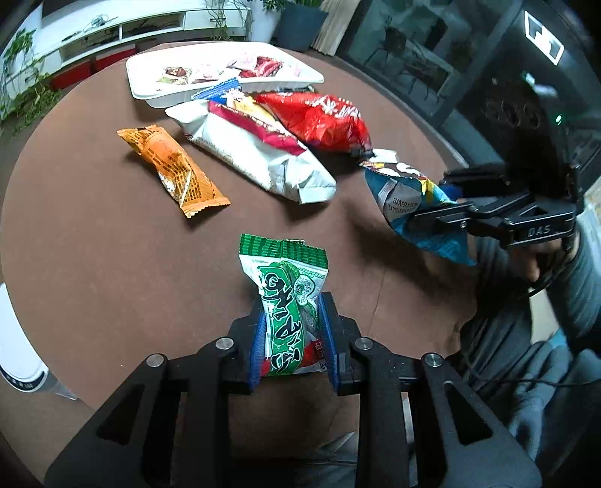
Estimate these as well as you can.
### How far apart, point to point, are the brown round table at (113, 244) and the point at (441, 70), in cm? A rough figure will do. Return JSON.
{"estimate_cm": 297}

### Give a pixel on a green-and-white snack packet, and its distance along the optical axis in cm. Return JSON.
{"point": [286, 285], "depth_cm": 12}

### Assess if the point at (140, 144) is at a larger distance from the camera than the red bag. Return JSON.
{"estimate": false}

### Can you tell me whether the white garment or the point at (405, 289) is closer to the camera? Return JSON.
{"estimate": null}

